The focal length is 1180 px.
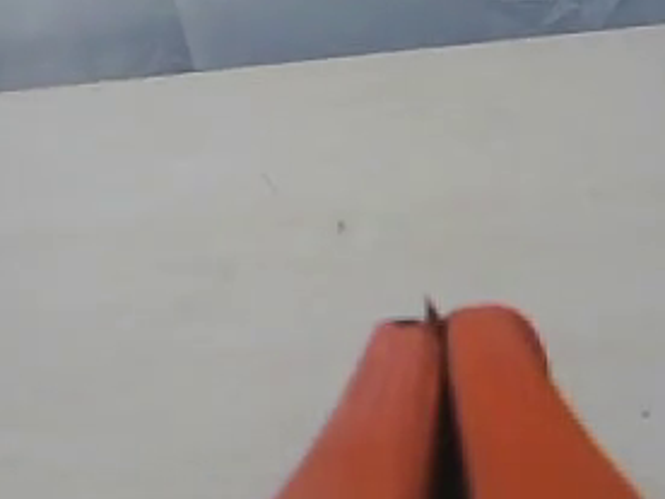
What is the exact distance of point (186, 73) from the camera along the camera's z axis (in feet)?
2.412

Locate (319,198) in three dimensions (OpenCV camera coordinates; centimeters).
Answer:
(-0.7, -2.5, 59.4)

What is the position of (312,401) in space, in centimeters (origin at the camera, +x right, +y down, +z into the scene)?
(-0.7, 5.8, 47.6)

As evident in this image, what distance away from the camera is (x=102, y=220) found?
612mm

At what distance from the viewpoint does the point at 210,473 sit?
45.5cm

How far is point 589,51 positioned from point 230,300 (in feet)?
0.885

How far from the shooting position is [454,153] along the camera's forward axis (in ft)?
1.986

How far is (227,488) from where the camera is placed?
0.447 m

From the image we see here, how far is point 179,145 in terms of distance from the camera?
66.2 centimetres

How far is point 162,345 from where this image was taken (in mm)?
521

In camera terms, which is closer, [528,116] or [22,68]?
[528,116]

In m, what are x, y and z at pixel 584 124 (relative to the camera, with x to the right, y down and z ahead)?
(0.131, -0.064, 0.608)

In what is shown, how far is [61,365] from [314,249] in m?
0.120

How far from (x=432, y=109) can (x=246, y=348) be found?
0.201 meters

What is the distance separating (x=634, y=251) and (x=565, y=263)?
0.031 metres

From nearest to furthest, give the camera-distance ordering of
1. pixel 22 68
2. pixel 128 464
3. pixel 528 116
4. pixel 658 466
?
pixel 658 466 < pixel 128 464 < pixel 528 116 < pixel 22 68

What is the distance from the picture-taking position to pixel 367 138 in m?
0.634

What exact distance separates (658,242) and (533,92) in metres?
0.154

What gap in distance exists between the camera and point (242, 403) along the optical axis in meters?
0.482

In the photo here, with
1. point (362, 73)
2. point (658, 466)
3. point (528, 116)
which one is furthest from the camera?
point (362, 73)

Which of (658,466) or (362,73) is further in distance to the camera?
(362,73)

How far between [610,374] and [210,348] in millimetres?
166

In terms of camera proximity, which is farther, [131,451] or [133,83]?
[133,83]
